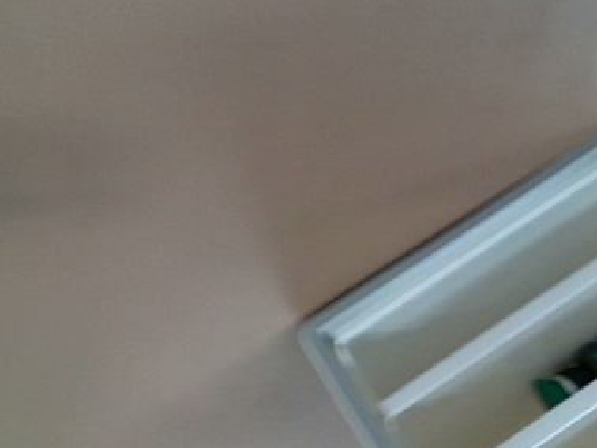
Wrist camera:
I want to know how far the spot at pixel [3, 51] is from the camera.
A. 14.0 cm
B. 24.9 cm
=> B
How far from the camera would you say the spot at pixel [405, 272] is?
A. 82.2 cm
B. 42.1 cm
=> B
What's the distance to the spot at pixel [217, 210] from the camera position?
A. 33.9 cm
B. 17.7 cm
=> A
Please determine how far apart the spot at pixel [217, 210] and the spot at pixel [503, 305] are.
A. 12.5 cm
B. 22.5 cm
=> B
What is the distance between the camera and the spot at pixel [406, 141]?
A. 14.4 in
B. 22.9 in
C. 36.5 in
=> A
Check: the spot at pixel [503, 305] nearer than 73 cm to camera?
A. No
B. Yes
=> B
